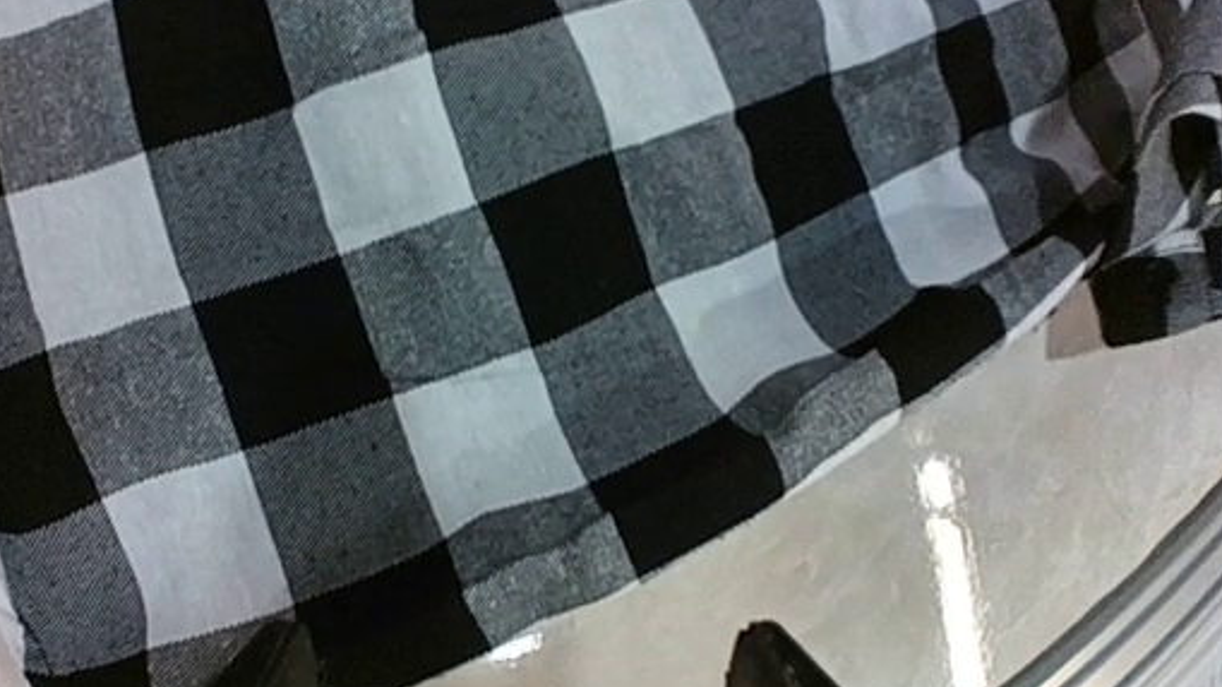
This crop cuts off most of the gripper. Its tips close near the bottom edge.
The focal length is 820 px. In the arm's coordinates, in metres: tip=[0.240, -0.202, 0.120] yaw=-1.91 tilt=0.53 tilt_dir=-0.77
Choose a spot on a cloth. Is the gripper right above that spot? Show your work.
Cloth: at (399, 142)
Spot straight below the gripper: (418, 478)
Offset right in the image ≈ -0.005 m
Offset up in the image ≈ 0.083 m
Image right, in the arm's axes = (cos(yaw), sin(yaw)) = (cos(-1.91), sin(-1.91)) = (-0.333, -0.943)
Image up, in the arm's axes = (-sin(yaw), cos(yaw)) = (0.943, -0.333)
Move = offset right × image right + offset up × image up = -0.005 × (-0.333, -0.943) + 0.083 × (0.943, -0.333) = (0.080, -0.023) m
Goal = tip + move = (0.240, -0.202) + (0.080, -0.023) = (0.320, -0.225) m
Length of the move = √(0.080² + (-0.023)²) = 0.083 m
Lined up (within 0.02 m)? 0.083 ≥ 0.02, so no
